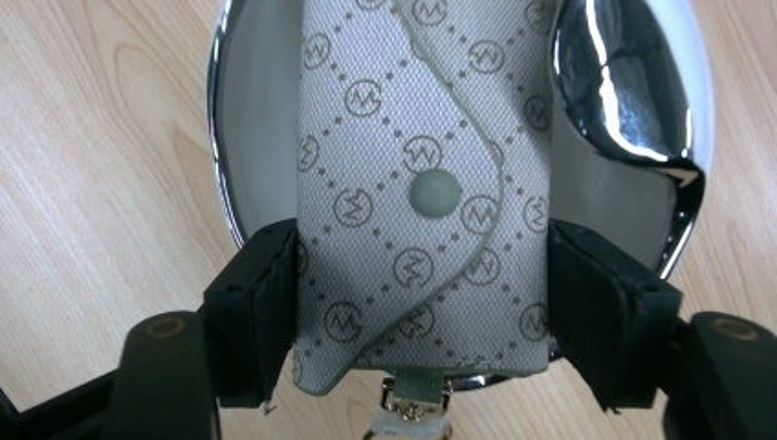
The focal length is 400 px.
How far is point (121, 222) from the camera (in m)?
0.181
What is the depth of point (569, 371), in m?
0.213
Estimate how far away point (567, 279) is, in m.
0.082
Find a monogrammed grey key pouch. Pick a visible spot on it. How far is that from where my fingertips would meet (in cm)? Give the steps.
Where the fingertips would meet: at (419, 242), depth ≈ 11.2 cm
Monogrammed grey key pouch: at (413, 184), depth ≈ 8.3 cm
Ahead = object depth - fingertip depth = 8.3 - 11.2 = -2.9 cm
Right of the fingertips ≈ -0.4 cm
Down from the fingertips ≈ -1.4 cm
Straight-line distance = √(ahead² + right² + down²) = √((-2.9)² + (-0.4)² + (-1.4)²) = 3.2 cm
